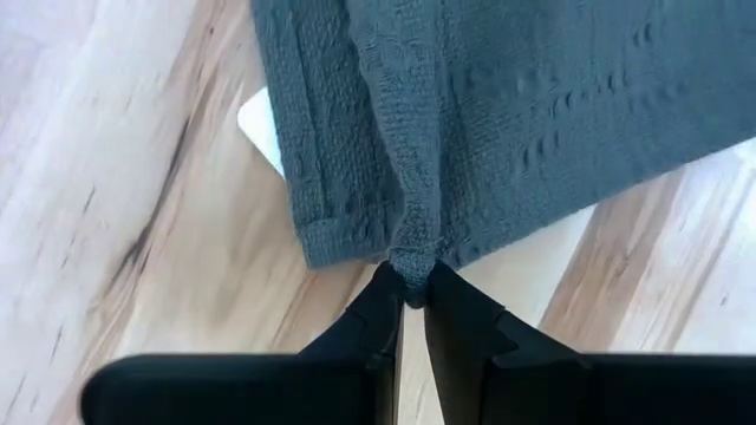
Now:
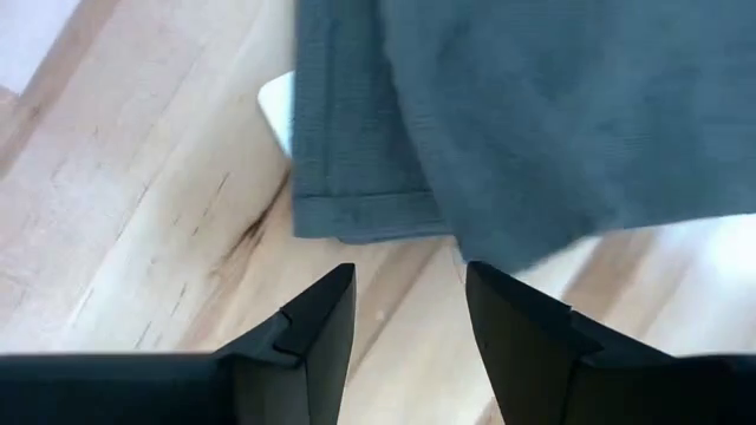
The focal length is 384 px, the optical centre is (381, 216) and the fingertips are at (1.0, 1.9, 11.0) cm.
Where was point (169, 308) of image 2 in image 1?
[45, 357]
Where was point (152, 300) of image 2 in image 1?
[24, 348]
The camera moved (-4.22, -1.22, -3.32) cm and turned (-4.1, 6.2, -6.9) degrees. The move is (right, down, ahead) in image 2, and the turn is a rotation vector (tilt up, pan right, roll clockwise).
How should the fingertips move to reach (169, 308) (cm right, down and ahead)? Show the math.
In image 1: (45, 357)
Lens distortion: small
Without the rotation = (45, 357) rotated by (4.1, -6.2, 6.9) degrees = (-43, 293)
Parallax in x = -43 - 169 = -212 px
Pixels from centre = -43 - 381 = -424 px
Depth = (focal length * move right - pixels from centre * move ahead) / parallax = (384 * (-4.22) - (-424) * (-3.32)) / (-212) = (-1620.48 - 1407.68) / (-212) = -3028.16 / (-212) = 14.3 cm
Right of the camera = (x - centre x) * depth / focal length = (169 - 381) * 14.3 / 384 = -7.9 cm
Down from the camera = (y - centre y) * depth / focal length = (308 - 216) * 14.3 / 384 = 3.4 cm
Offset = (right, down, depth) - fingertips = (-7.9, 3.4, 14.3) - (1.0, 1.9, 11.0) = (-8.9, 1.5, 3.3) cm
Would the fingertips close on that exact spot? no
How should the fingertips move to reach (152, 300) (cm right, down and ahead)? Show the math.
In image 1: (24, 348)
Lens distortion: small
Without the rotation = (24, 348) rotated by (4.1, -6.2, 6.9) degrees = (-68, 281)
Parallax in x = -68 - 152 = -220 px
Pixels from centre = -68 - 381 = -449 px
Depth = (focal length * move right - pixels from centre * move ahead) / parallax = (384 * (-4.22) - (-449) * (-3.32)) / (-220) = (-1620.48 - 1490.68) / (-220) = -3111.16 / (-220) = 14.1 cm
Right of the camera = (x - centre x) * depth / focal length = (152 - 381) * 14.1 / 384 = -8.4 cm
Down from the camera = (y - centre y) * depth / focal length = (300 - 216) * 14.1 / 384 = 3.1 cm
Offset = (right, down, depth) - fingertips = (-8.4, 3.1, 14.1) - (1.0, 1.9, 11.0) = (-9.4, 1.2, 3.1) cm
Would the fingertips close on that exact spot? no
